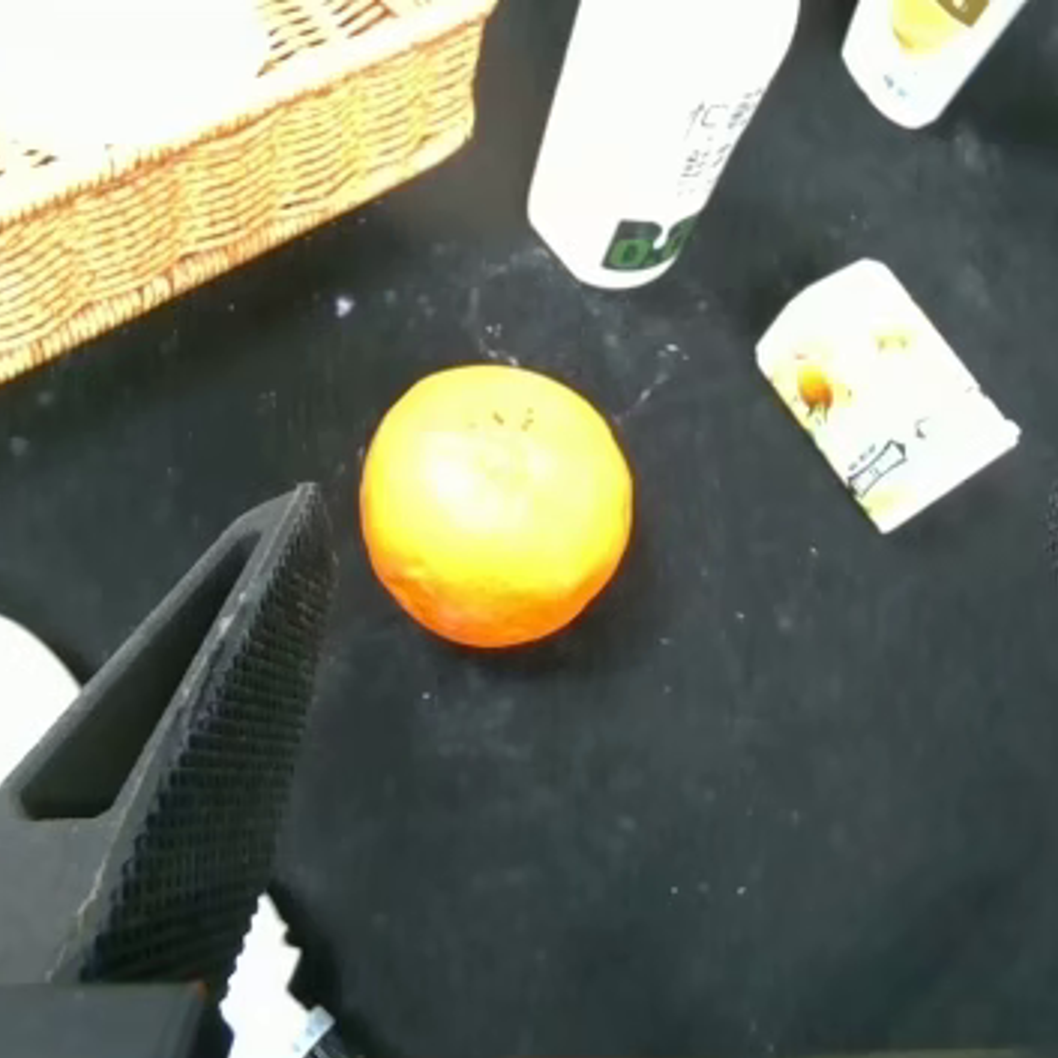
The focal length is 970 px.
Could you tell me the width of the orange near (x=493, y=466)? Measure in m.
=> 0.067 m.
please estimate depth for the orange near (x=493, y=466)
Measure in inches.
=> 9.1 in.
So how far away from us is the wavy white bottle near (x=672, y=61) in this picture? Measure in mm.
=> 257 mm.
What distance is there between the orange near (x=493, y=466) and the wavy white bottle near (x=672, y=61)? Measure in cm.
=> 12.1 cm.
